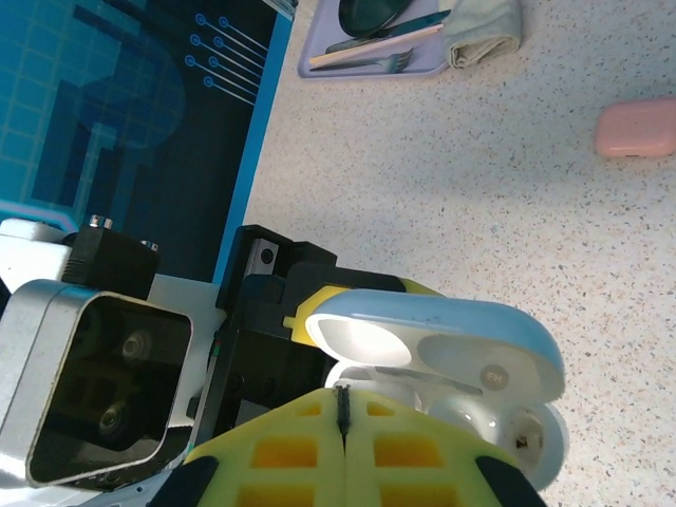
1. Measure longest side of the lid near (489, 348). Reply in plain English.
Maybe 5 cm.
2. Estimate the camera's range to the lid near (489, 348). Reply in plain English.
Close to 8 cm.
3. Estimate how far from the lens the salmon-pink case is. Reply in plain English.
Close to 32 cm.
